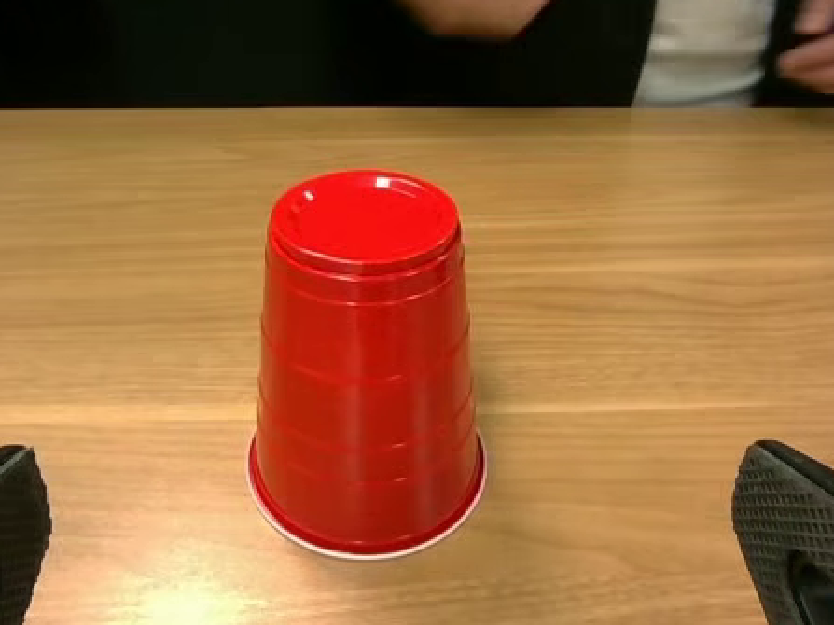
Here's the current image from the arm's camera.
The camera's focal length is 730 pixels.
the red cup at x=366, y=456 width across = 7.0 cm
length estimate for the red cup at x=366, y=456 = 13.6 cm
